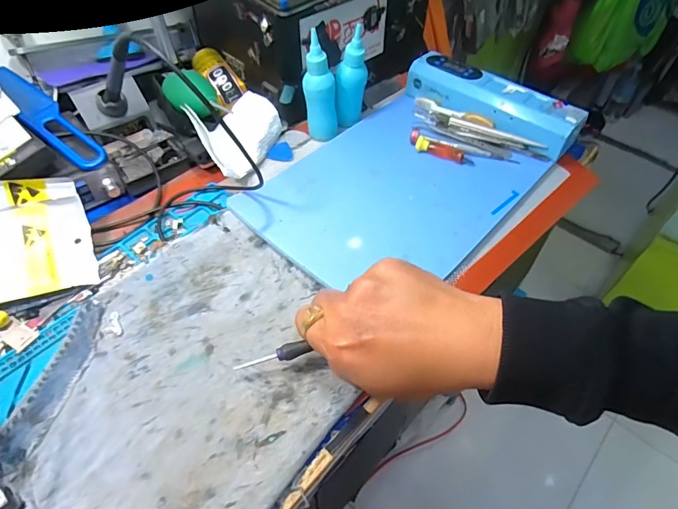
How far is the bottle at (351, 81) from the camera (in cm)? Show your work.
Edges: (356, 24), (356, 123)
Actual span ≈ 11.1 cm
Span in pixels = 123 − 24 = 99 px
Focal length ≈ 430 px
Distance = focal length × actual span / span in pixels = 430 × 11.1 / 99 = 48.2 cm
